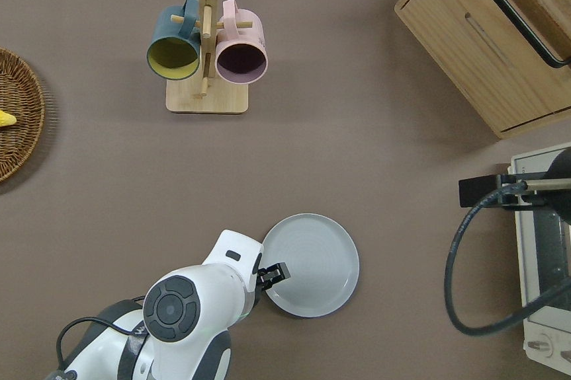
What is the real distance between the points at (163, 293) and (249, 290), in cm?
15.5
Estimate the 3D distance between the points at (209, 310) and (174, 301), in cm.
4.1
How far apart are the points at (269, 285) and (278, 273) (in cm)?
4.5
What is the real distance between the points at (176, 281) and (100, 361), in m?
0.146
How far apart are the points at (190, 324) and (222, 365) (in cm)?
9.6
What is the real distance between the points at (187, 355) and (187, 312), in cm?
5.4
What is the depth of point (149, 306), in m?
0.514
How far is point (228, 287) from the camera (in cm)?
56.9
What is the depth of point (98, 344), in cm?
55.4
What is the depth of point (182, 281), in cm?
51.6
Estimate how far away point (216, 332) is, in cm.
54.8
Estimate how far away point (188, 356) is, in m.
0.512
